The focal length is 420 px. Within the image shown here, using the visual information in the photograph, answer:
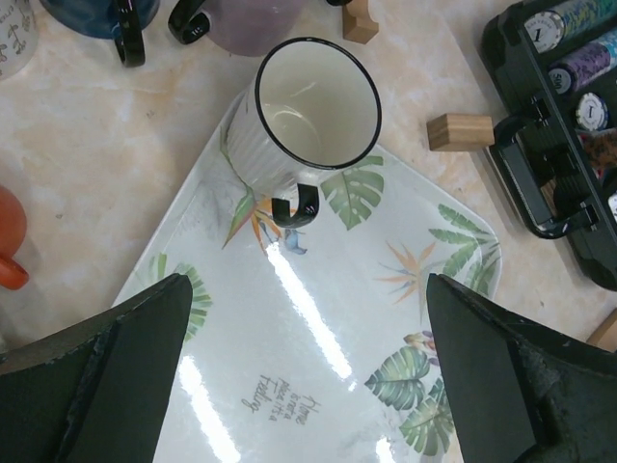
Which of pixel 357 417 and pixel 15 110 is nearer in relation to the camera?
pixel 15 110

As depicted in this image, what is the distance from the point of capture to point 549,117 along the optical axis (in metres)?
0.424

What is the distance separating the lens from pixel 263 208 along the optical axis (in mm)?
343

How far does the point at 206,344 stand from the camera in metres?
0.312

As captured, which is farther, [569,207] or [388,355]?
[569,207]

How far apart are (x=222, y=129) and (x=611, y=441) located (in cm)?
31.2

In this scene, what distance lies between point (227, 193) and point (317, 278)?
0.338 ft

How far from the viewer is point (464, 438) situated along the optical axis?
0.115 metres

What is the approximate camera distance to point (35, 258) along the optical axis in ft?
0.923

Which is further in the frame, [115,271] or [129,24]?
[115,271]

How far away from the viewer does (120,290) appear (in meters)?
0.300

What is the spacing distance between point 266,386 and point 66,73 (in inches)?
10.96

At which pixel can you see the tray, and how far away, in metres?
(298, 319), 0.342 metres

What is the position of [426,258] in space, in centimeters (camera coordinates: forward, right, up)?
(40.3, 11.4, -2.6)

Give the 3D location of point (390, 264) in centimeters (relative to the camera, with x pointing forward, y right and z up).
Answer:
(38.5, 7.6, -3.1)

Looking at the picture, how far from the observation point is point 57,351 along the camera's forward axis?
0.080 metres

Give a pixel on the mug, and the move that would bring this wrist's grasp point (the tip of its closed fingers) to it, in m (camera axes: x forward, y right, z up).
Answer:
(316, 106), offset (0.181, 0.007, 0.118)

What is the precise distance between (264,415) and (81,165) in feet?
0.761

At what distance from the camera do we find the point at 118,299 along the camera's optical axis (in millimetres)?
282
